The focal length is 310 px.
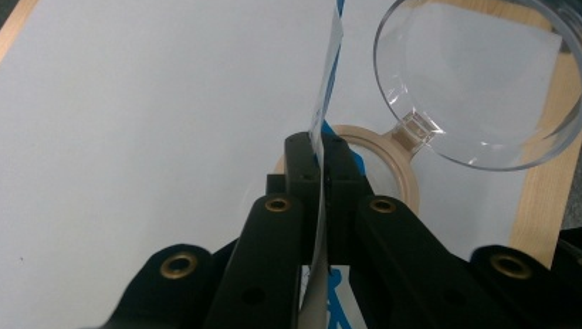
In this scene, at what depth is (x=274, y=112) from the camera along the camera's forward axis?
0.911 feet

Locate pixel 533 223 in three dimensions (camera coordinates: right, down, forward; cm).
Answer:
(19.6, 4.8, 24.6)

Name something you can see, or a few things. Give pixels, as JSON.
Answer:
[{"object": "wooden ring", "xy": [399, 166]}]

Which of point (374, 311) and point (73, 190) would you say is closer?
point (374, 311)

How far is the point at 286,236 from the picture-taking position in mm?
68

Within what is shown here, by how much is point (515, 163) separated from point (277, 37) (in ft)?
0.771

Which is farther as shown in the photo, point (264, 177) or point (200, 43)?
point (200, 43)

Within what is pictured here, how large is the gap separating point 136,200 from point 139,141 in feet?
0.179

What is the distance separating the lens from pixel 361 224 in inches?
2.95

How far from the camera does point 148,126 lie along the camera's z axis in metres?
0.284

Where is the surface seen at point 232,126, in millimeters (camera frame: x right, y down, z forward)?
(-53, -34, 278)

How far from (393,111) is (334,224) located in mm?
87

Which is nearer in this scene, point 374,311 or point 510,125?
point 374,311

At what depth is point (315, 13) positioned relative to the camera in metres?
0.296

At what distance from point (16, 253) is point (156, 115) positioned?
0.170 m

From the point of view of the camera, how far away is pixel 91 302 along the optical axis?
0.832ft

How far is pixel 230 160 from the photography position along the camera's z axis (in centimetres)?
27.1

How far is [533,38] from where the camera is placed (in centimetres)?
27.6
